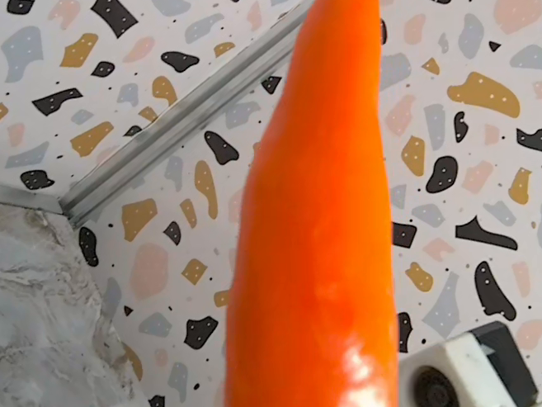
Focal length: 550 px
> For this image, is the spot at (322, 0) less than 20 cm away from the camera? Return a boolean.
true
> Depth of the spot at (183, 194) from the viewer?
66.6 cm
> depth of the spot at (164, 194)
67.3 cm
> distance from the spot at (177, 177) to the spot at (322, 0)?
59.4 cm
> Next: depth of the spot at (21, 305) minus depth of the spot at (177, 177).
-18.0 cm
